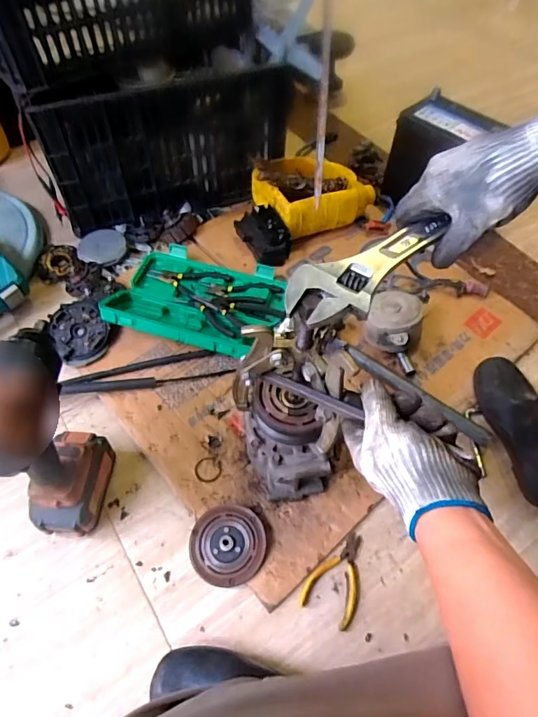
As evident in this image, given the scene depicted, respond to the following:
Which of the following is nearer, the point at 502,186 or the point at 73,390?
the point at 502,186

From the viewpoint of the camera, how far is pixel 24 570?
2.068ft

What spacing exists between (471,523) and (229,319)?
0.562m

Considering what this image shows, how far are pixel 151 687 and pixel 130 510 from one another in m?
0.218

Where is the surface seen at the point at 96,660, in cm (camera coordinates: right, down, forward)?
(-21.1, 36.9, 57.9)

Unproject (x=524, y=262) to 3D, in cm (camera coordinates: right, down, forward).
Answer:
(55.4, -20.9, 100.6)

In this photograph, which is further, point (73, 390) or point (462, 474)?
point (73, 390)

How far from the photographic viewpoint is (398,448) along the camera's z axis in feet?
1.165

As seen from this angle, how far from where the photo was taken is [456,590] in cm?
28.9

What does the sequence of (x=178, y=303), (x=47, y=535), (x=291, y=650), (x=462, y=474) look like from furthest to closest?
(x=178, y=303), (x=47, y=535), (x=291, y=650), (x=462, y=474)

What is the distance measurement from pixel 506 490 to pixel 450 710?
531 mm

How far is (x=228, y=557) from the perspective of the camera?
0.627 metres

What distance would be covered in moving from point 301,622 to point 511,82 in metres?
1.769

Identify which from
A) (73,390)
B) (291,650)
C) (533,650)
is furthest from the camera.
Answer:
(73,390)

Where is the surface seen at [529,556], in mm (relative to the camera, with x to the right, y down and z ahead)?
(364, 277, 651)

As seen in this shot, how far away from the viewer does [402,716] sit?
235mm

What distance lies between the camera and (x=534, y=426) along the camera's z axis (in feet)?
2.208

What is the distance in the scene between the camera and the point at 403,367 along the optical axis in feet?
2.649

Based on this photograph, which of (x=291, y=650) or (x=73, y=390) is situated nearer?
(x=291, y=650)

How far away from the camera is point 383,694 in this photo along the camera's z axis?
0.802ft

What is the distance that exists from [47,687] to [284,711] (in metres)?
0.506

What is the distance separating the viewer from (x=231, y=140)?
3.136 ft
